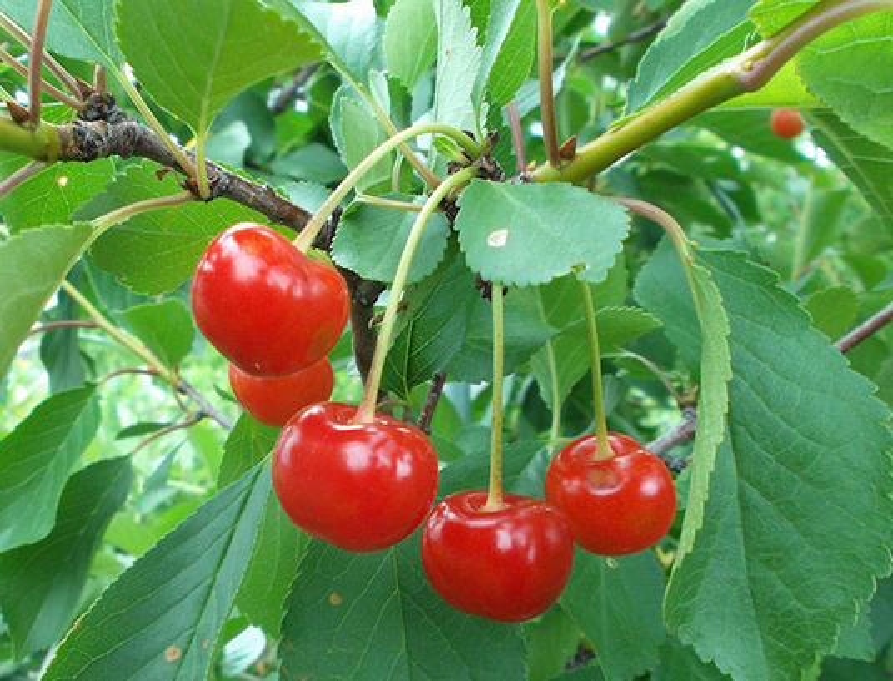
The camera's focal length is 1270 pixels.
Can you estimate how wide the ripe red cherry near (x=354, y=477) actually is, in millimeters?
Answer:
About 21mm.
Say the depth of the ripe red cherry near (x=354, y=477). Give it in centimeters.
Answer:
About 16.1cm.
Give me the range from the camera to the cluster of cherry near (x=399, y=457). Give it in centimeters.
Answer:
About 16.3cm.
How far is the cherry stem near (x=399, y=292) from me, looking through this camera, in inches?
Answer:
About 6.6in.
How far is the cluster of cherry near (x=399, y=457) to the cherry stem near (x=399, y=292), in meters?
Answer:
About 0.022m.
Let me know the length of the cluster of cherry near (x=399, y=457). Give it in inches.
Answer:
About 2.6in.
